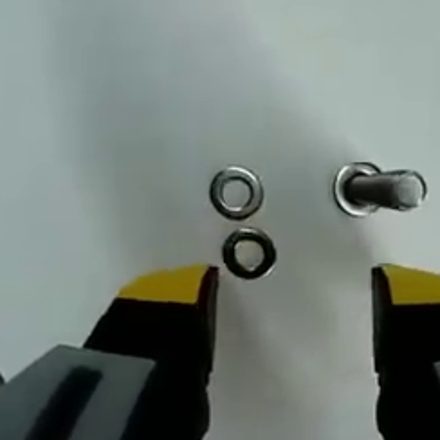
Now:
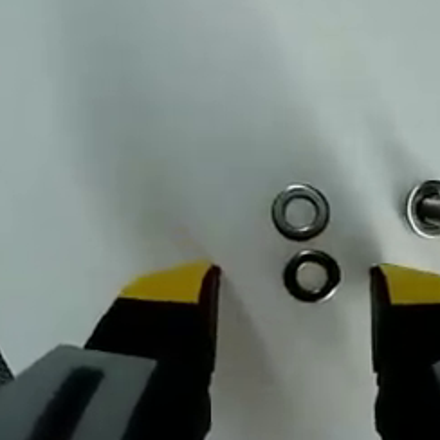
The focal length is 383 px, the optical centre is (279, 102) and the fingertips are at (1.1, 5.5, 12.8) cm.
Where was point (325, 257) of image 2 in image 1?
[261, 236]
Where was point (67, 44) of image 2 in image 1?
[39, 48]
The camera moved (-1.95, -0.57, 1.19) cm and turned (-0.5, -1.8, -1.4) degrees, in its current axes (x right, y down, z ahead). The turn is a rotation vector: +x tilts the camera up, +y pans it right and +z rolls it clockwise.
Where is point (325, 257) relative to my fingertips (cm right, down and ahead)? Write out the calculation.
Same point in image 1: (261, 236)
Lens distortion: large, but it mostly cancels out here
Without the rotation = (261, 236) rotated by (0.5, 1.8, 1.4) degrees = (270, 232)
Parallax in x = 270 - 325 = -55 px
Pixels from centre = 270 - 279 = -9 px
Depth = (focal length × move right - pixels from centre × move ahead) / parallax = (383 × (-1.95) - (-9) × 1.19) / (-55) = (-746.85 - (-10.71)) / (-55) = -736.14 / (-55) = 13.4 cm
Right of the camera ≈ 1.7 cm
Down from the camera ≈ 5.8 cm
Offset = (right, down, depth) - fingertips = (1.7, 5.8, 13.4) - (1.1, 5.5, 12.8) = (0.6, 0.3, 0.6) cm
Between the fingers? maybe
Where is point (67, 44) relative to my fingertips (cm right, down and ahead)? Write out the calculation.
Same point in image 1: (39, 48)
Lens distortion: too large to triangulate
Depth ≈ 14.6 cm
Right of the camera ≈ -9.2 cm
Down from the camera ≈ -2.5 cm
Offset = (right, down, depth) - fingertips = (-9.2, -2.5, 14.6) - (1.1, 5.5, 12.8) = (-10.3, -8.0, 1.8) cm
Between the fingers? no
